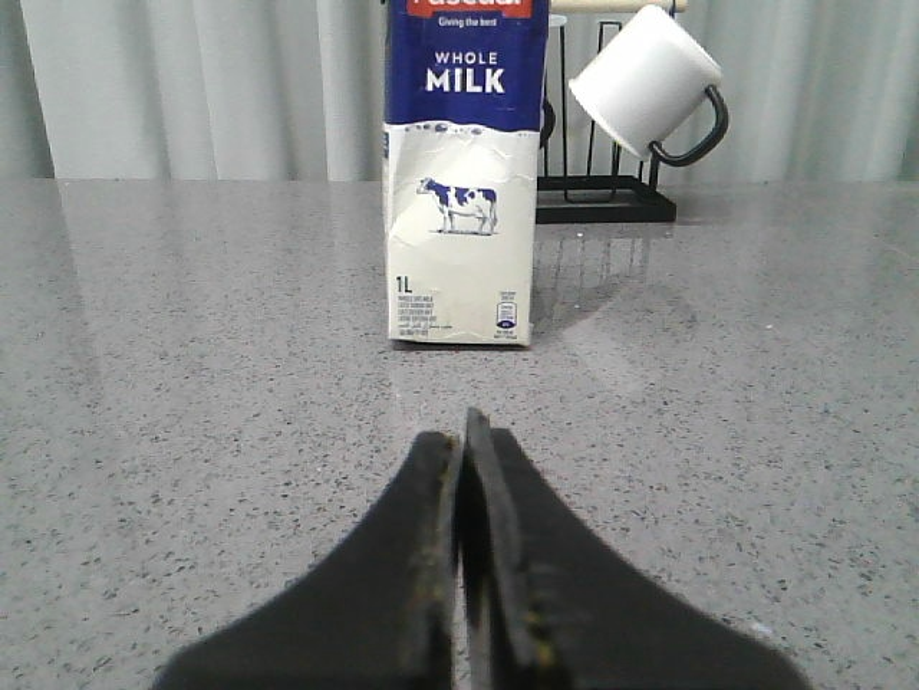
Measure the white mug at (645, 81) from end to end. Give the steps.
True span ≈ 11.1 cm
Edge pixels: (609, 45), (711, 147)
Apparent span = √((711 − 609)² + (147 − 45)²) = 144 px
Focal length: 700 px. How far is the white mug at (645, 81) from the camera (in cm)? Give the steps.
Depth = focal length × true span / apparent span = 700 × 11.1 / 144 = 54.0 cm
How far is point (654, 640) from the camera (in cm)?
6.2
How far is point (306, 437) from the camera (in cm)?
29.1
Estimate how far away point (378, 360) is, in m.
0.359
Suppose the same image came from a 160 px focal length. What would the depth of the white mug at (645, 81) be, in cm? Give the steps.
Depth = focal length × true span / apparent span = 160 × 11.1 / 144 = 12.3 cm
